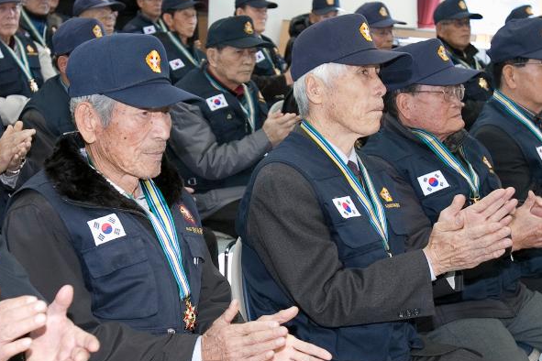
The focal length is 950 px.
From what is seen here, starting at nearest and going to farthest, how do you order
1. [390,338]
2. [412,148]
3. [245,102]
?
[390,338]
[412,148]
[245,102]

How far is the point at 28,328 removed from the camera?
129cm

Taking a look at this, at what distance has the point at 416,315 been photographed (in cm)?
217

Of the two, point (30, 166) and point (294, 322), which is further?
point (30, 166)

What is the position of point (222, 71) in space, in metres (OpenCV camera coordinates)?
(-0.22, -0.48, 4.24)

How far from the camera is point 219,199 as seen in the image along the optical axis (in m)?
4.03

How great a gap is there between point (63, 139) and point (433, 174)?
114 centimetres

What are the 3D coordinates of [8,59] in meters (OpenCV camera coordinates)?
(-1.39, -0.64, 5.04)

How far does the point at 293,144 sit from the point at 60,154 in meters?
0.61

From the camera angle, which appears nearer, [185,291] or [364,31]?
[185,291]

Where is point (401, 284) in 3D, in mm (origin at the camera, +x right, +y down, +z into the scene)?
(293, 235, 2140)

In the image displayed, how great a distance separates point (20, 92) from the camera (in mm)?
5059

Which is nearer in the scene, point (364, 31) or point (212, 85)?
point (364, 31)

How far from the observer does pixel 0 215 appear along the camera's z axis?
11.4 feet

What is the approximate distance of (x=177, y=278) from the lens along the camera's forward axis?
6.50 ft

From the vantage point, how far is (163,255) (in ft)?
6.45

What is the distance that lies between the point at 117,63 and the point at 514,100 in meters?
1.64

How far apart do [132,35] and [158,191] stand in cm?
37

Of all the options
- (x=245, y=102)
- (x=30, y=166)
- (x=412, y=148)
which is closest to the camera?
(x=412, y=148)

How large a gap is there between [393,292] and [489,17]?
757cm

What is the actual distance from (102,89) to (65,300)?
0.63m

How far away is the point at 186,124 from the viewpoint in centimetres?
389

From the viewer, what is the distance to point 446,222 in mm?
2177
